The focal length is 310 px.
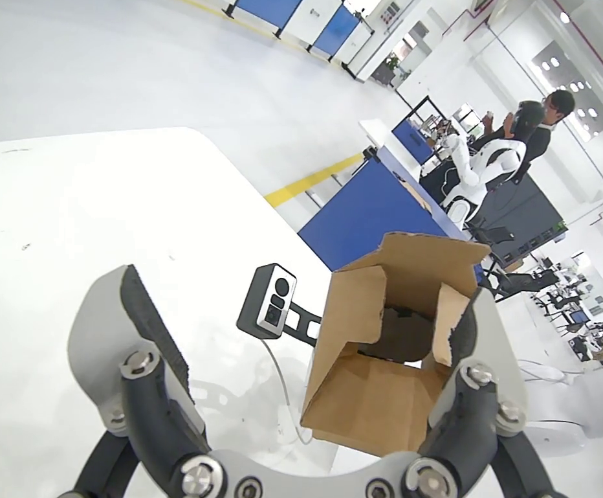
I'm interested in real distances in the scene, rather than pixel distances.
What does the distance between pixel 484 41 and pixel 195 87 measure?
20.863ft

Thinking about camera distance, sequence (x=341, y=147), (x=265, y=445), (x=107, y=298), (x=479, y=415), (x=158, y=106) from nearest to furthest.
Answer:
(x=479, y=415) → (x=107, y=298) → (x=265, y=445) → (x=158, y=106) → (x=341, y=147)

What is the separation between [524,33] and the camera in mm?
5737

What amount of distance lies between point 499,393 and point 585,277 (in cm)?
731.2

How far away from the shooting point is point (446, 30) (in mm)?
6203

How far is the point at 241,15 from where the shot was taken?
433.1 centimetres

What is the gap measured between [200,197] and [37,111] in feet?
4.399

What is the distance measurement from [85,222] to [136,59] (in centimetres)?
226.2

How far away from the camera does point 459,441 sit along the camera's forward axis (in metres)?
0.065

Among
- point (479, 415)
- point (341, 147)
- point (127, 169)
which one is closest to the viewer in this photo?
point (479, 415)

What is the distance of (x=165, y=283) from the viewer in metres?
0.411

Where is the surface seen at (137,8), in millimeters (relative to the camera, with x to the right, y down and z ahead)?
(-1329, -1945, 2588)

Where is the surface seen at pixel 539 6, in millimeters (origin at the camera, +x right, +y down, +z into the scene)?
(4374, -4511, 5522)

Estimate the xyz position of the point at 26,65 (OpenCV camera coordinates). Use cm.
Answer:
(-129.5, -86.7, 146.6)

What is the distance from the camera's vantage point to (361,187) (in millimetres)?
1132

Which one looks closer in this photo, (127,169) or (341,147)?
(127,169)

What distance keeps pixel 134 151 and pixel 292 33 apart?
5312mm

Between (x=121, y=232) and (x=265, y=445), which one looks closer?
(x=265, y=445)

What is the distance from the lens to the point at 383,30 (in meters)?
5.807

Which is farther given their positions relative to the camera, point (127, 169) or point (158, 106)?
point (158, 106)

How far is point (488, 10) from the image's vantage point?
19.382ft

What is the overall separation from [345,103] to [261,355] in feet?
17.735

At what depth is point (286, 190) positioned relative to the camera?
2363 millimetres
